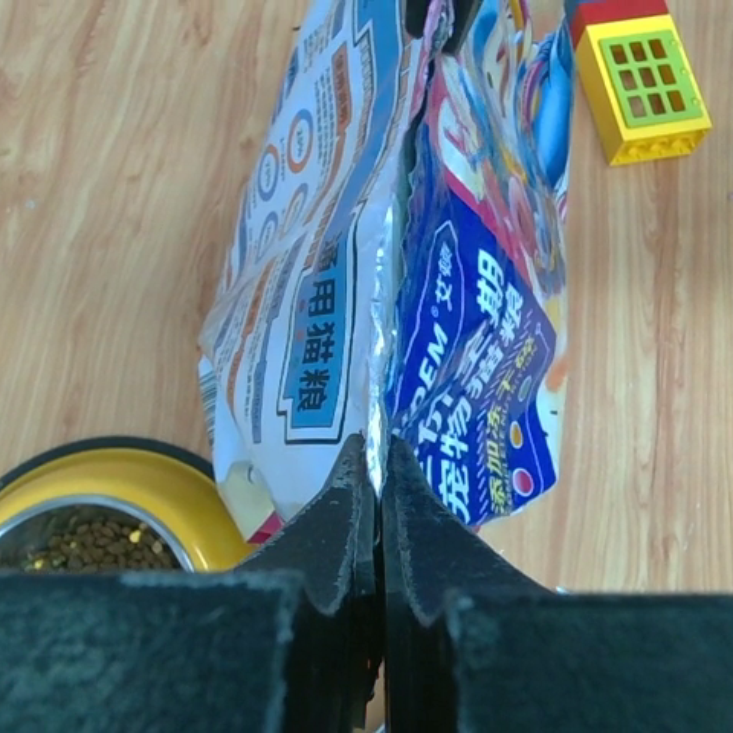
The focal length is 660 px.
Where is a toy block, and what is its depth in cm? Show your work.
Position in the image: (632, 60)
Edges: (585, 92), (686, 57)
Apparent size = sqrt((686 - 585)^2 + (92 - 57)^2) = 107 px
True size ≈ 7.1 cm
Distance = focal length * true size / apparent size = 660 * 7.1 / 107 = 43.8 cm
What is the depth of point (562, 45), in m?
0.299
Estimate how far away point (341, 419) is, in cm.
16.2
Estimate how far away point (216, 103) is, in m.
0.483
